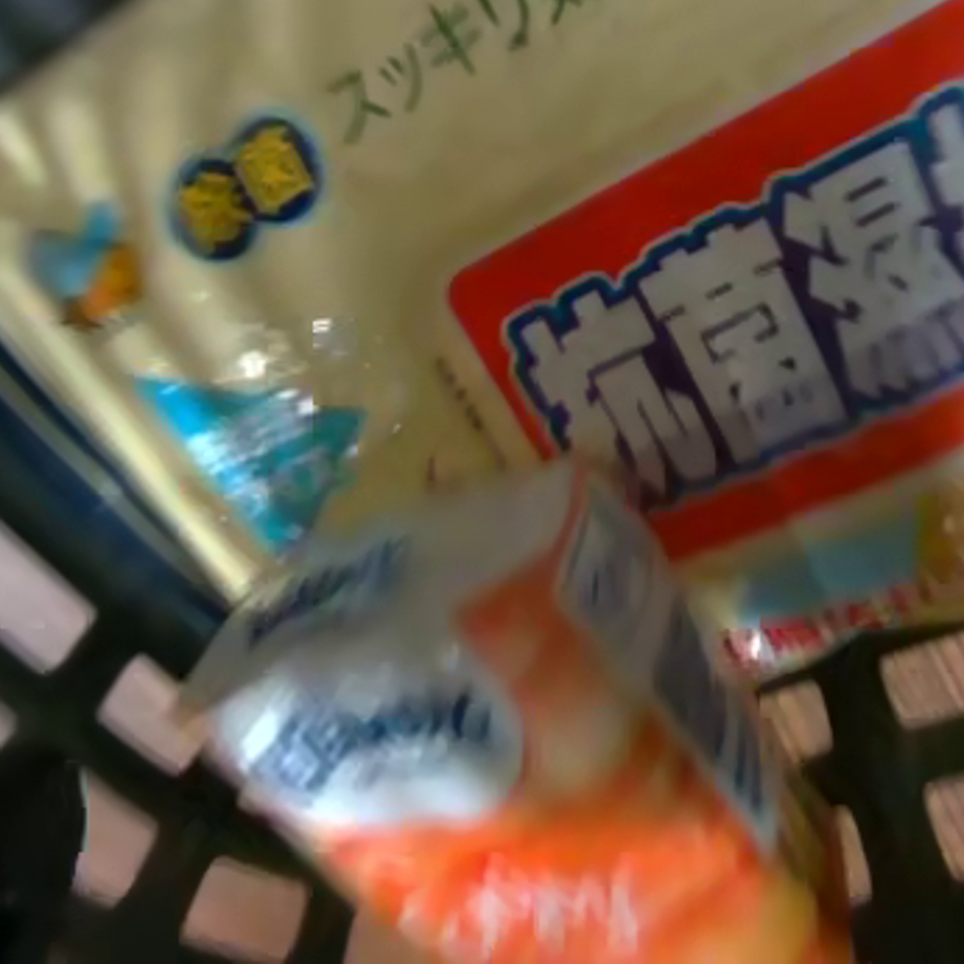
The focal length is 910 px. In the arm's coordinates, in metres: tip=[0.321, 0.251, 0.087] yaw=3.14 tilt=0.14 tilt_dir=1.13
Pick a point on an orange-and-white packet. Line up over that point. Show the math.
Orange-and-white packet: pixel (512, 741)
Spot straight below the gripper: (530, 784)
Offset right in the image ≈ -0.001 m
Offset up in the image ≈ 0.014 m
Image right, in the arm's axes = (cos(yaw), sin(yaw)) = (cos(3.14), sin(3.14)) = (-1.000, 0.002)
Image up, in the arm's axes = (-sin(yaw), cos(yaw)) = (-0.002, -1.000)
Move = offset right × image right + offset up × image up = -0.001 × (-1.000, 0.002) + 0.014 × (-0.002, -1.000) = (0.001, -0.014) m
New position = tip + move = (0.321, 0.251) + (0.001, -0.014) = (0.322, 0.237) m
Length of the move = √(0.001² + (-0.014)²) = 0.014 m
Lined up already (within 0.02 m)? 0.014 < 0.02, so yes
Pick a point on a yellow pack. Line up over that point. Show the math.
Yellow pack: pixel (764, 266)
Spot straight below the gripper: (530, 784)
Offset right in the image ≈ 0.022 m
Offset up in the image ≈ 0.045 m
Image right, in the arm's axes = (cos(yaw), sin(yaw)) = (cos(3.14), sin(3.14)) = (-1.000, 0.002)
Image up, in the arm's axes = (-sin(yaw), cos(yaw)) = (-0.002, -1.000)
Move = offset right × image right + offset up × image up = 0.022 × (-1.000, 0.002) + 0.045 × (-0.002, -1.000) = (-0.022, -0.045) m
New position = tip + move = (0.321, 0.251) + (-0.022, -0.045) = (0.299, 0.206) m
Length of the move = √((-0.022)² + (-0.045)²) = 0.050 m
Lined up already (within 0.02 m)? 0.050 ≥ 0.02, so no
